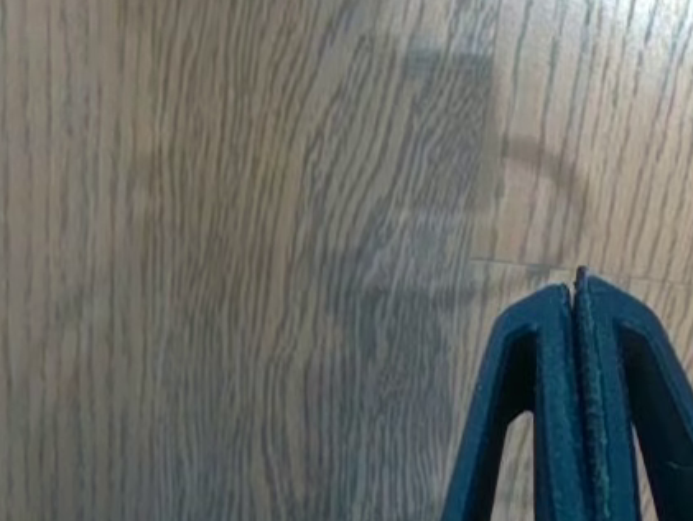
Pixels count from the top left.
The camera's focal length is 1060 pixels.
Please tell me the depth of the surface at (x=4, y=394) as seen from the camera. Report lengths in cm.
46.3 cm.

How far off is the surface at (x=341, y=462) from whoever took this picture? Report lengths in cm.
44.2 cm.

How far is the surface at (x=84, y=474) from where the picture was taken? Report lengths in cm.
46.6 cm.

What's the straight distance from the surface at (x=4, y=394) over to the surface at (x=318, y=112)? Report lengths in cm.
18.1 cm.

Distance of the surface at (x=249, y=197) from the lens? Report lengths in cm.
41.8 cm.

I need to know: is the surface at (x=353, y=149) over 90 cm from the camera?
Nope.

